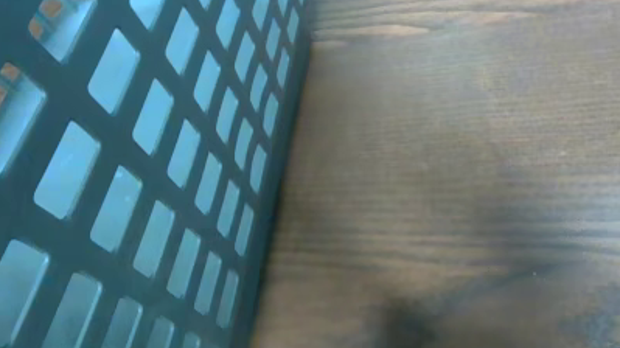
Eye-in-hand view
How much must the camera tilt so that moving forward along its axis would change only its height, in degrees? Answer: 37
